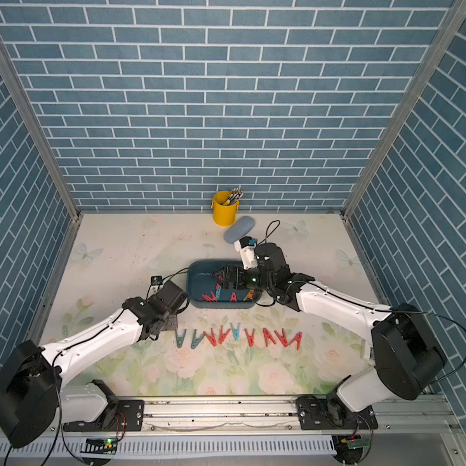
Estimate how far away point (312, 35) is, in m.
0.766
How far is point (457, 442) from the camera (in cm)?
73.4
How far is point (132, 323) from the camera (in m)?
0.560
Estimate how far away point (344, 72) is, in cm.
83.9
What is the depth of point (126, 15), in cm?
73.2
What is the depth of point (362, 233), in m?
1.178
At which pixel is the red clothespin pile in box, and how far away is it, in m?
(234, 296), 0.961 m
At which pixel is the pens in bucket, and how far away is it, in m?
(236, 194), 1.057 m
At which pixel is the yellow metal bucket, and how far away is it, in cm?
(225, 215), 117.0 cm
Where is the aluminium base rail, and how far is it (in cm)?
(261, 418), 76.6 cm
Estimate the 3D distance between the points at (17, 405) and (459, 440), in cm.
102.6
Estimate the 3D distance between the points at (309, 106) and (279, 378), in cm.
83.8
